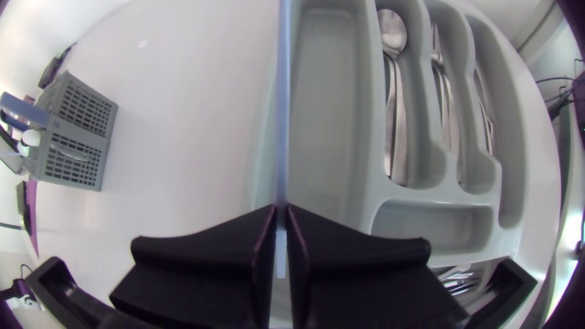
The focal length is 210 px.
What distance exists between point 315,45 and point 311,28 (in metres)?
0.029

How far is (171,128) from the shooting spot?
8.49 inches

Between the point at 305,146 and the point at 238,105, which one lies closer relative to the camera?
the point at 305,146

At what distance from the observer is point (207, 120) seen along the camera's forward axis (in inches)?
8.24

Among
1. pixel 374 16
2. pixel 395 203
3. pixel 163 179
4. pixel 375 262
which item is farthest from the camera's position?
pixel 163 179

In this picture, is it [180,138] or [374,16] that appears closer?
[374,16]

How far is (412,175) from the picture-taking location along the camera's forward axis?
16.2 centimetres

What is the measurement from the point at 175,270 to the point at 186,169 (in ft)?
0.582

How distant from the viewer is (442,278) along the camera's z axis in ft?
0.392

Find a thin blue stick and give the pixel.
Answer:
(284, 109)

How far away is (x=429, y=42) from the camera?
15.3cm

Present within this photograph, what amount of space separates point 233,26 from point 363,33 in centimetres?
17.7

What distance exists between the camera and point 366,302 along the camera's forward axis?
33 millimetres

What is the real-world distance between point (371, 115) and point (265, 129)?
0.076 meters

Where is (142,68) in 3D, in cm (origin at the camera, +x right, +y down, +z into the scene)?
(-22.9, -13.7, 25.7)

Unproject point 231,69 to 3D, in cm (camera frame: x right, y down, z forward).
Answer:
(-6.0, -9.7, 22.1)

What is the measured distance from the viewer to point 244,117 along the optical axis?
0.203 meters

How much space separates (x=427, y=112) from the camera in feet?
0.508
